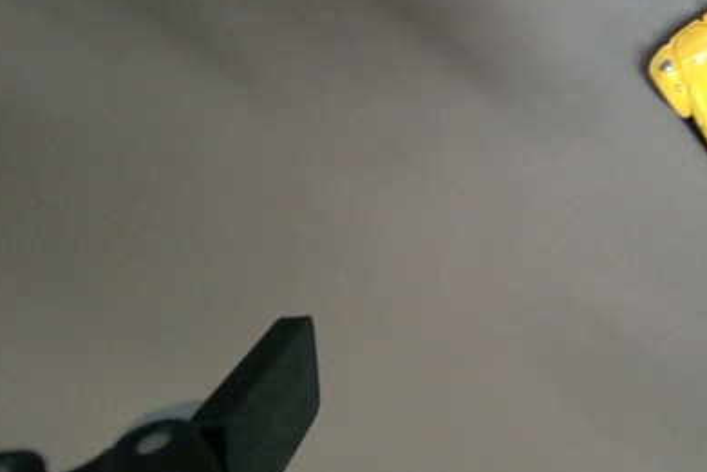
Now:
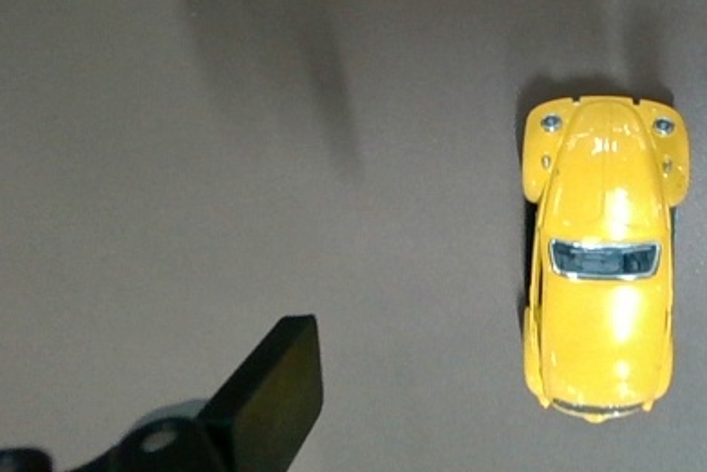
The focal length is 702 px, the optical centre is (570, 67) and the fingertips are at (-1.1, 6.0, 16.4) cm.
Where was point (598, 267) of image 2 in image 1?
out of view
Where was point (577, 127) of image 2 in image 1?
[681, 57]
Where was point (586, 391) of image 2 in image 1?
out of view
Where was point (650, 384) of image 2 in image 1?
out of view
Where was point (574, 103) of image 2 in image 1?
[668, 46]
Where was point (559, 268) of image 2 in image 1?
out of view
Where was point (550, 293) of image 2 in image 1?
out of view
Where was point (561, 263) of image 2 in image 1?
out of view
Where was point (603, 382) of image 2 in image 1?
out of view
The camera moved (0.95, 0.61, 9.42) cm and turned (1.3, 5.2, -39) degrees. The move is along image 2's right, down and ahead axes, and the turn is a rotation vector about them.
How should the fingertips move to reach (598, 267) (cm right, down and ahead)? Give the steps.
Same point in image 1: out of view, so can't triangulate
Estimated depth ≈ 18.5 cm
Right of the camera = (x − centre x) × depth ÷ focal length = (598 − 570) × 18.5 ÷ 702 = 0.7 cm
Down from the camera = (y − centre y) × depth ÷ focal length = (267 − 67) × 18.5 ÷ 702 = 5.3 cm
From the fingertips = (right, down, depth) − fingertips = (0.7, 5.3, 18.5) − (-1.1, 6.0, 16.4) = (1.8, -0.7, 2.1) cm
Between the fingers? no
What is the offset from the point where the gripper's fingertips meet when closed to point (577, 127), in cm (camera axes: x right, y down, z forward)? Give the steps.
Same point in image 1: (681, 57)
Lens distortion: small
With the camera's turn undone = (681, 57) rotated by (-1.3, -5.2, 39) degrees = (598, 122)
Shift in x = 598 − 577 = 21 px
Pixels from centre = 598 − 570 = 28 px
Depth = (focal length × move right − pixels from centre × move ahead) ÷ shift = (702 × 0.95 − 28 × 9.42) ÷ 21 = (666.9 − 263.76) ÷ 21 = 403.14 ÷ 21 = 19.2 cm
Right of the camera = (x − centre x) × depth ÷ focal length = (577 − 570) × 19.2 ÷ 702 = 0.2 cm
Down from the camera = (y − centre y) × depth ÷ focal length = (127 − 67) × 19.2 ÷ 702 = 1.6 cm
From the fingertips = (right, down, depth) − fingertips = (0.2, 1.6, 19.2) − (-1.1, 6.0, 16.4) = (1.3, -4.4, 2.8) cm
Between the fingers? no
